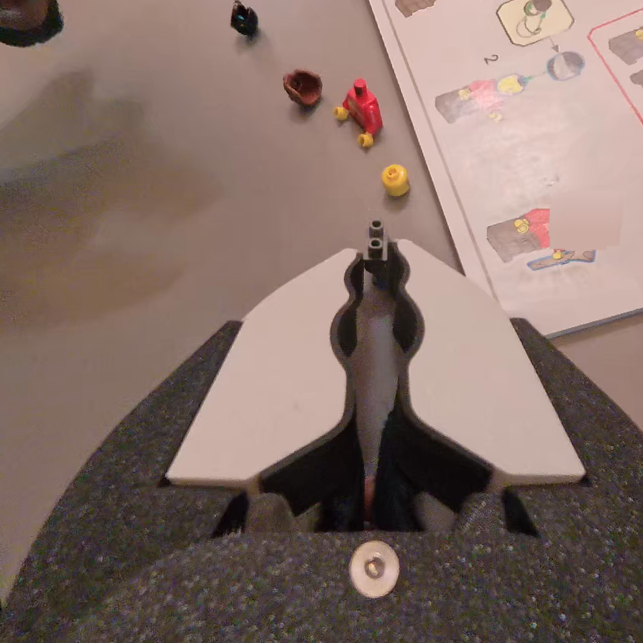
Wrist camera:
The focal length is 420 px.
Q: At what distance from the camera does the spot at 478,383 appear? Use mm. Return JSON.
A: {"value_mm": 77}
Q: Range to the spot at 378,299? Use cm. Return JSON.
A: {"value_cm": 14.9}
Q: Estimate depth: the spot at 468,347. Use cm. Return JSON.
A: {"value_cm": 8.4}
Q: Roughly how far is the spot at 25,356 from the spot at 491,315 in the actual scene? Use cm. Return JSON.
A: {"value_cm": 20.4}
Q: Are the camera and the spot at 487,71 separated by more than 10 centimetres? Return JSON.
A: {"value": true}
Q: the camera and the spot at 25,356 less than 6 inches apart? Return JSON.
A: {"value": false}
